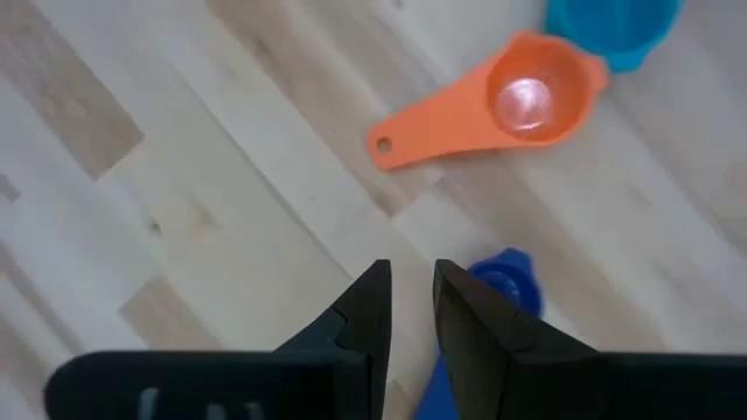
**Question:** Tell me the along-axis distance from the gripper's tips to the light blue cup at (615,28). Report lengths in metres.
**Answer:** 0.147 metres

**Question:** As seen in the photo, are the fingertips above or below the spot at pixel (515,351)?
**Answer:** Above

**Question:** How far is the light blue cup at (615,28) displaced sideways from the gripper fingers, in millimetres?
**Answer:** Right 128 millimetres

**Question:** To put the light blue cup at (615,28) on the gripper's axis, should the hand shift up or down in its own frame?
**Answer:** Up

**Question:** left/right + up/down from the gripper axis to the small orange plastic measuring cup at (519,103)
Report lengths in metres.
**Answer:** Right 0.073 metres, up 0.036 metres

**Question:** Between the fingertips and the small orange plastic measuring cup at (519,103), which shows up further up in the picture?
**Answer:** The small orange plastic measuring cup at (519,103)

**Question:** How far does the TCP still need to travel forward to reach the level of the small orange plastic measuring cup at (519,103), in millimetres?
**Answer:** 135 millimetres

